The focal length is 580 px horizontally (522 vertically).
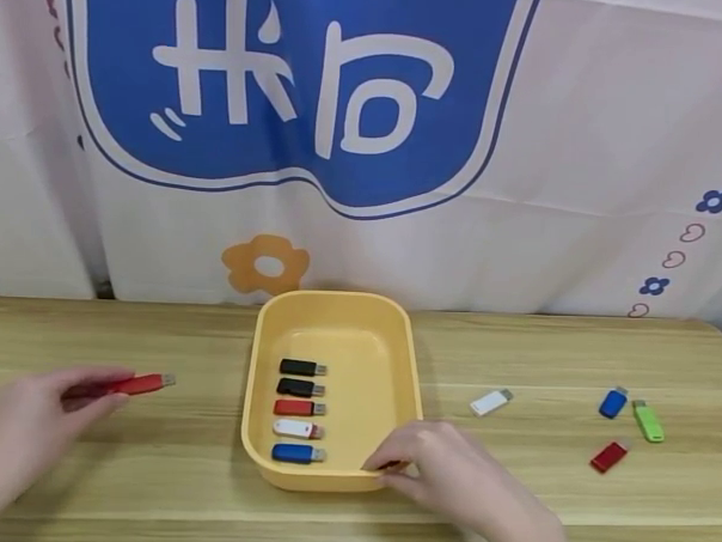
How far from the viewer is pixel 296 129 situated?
555 millimetres

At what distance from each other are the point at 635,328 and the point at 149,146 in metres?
0.628

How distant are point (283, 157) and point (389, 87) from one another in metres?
0.128

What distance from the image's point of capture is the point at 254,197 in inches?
23.81

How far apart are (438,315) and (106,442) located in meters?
0.414

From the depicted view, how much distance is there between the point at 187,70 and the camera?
19.33 inches

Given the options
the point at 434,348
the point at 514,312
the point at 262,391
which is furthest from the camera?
the point at 514,312

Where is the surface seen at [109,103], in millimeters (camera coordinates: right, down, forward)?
(-217, -160, 506)

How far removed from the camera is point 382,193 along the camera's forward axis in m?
0.609

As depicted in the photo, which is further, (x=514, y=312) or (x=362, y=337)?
(x=514, y=312)

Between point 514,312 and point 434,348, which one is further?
point 514,312

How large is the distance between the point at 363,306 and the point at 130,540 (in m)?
0.344

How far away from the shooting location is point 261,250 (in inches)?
25.49

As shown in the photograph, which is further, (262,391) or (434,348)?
(434,348)

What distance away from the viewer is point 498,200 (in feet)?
2.062

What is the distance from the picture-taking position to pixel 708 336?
74.8cm

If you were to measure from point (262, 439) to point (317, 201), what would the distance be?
10.86 inches

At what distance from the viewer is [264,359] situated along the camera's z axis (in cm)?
62.8

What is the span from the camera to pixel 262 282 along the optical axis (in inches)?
26.95

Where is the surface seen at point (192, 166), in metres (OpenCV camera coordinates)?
(-0.162, -0.111, 0.562)

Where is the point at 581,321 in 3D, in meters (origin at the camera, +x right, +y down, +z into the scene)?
(0.288, 0.073, 0.752)

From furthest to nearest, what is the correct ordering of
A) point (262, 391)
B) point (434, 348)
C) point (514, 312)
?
point (514, 312), point (434, 348), point (262, 391)

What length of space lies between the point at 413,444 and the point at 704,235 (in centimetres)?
48.2
